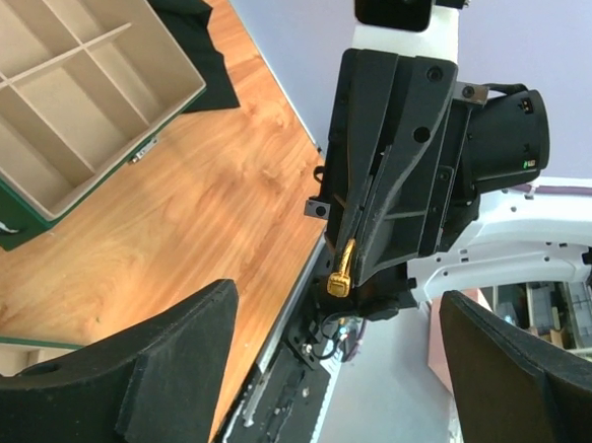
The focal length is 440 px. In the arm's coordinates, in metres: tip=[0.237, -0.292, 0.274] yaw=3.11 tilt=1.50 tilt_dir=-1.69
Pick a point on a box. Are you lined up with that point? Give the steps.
Box: pixel (48, 75)
Going straight down, the gripper lands at: (4, 392)
Gap right in the picture ≈ -0.070 m, after correcting for the viewing angle (in raw pixels, the point is right of the landing spot)
Gap up in the picture ≈ 0.239 m
Picture right, in the arm's axes = (cos(yaw), sin(yaw)) = (cos(3.11), sin(3.11)) = (-1.000, 0.032)
Picture up, in the arm's axes = (-sin(yaw), cos(yaw)) = (-0.032, -1.000)
Move = gap right × picture right + gap up × picture up = -0.070 × (-1.000, 0.032) + 0.239 × (-0.032, -1.000) = (0.062, -0.241) m
Goal = tip + move = (0.237, -0.292) + (0.062, -0.241) = (0.299, -0.533) m
Distance to move = √(0.062² + (-0.241)²) = 0.249 m
Lined up (within 0.02 m)? 0.249 ≥ 0.02, so no
